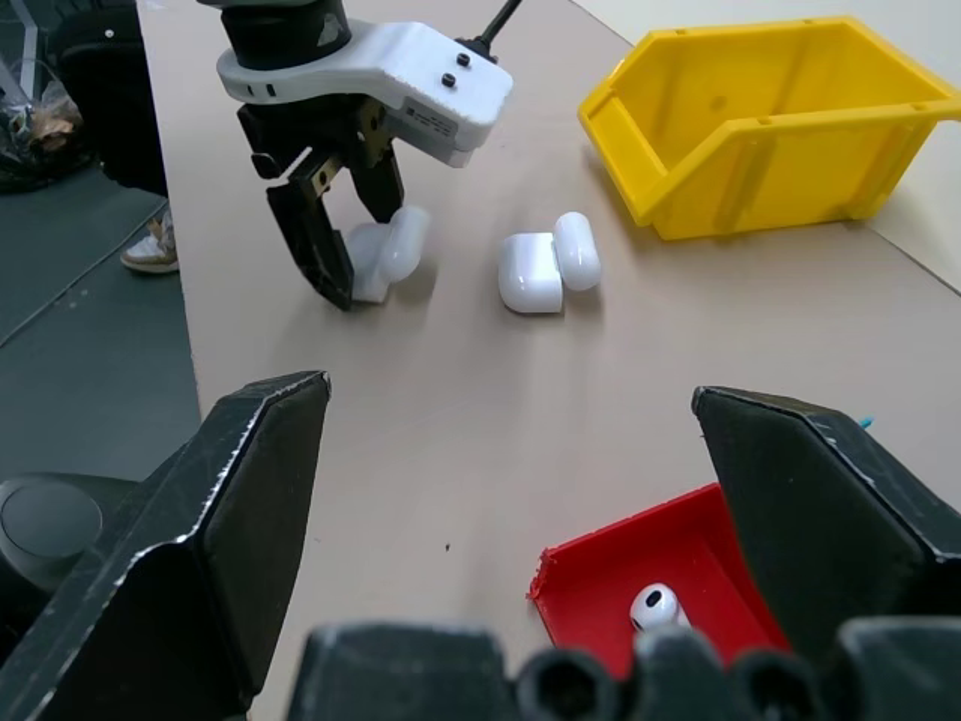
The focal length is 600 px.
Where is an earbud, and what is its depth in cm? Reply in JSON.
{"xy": [655, 607], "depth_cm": 19.3}
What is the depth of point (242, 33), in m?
0.221
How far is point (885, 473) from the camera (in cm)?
6.5
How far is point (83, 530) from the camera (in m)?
0.362
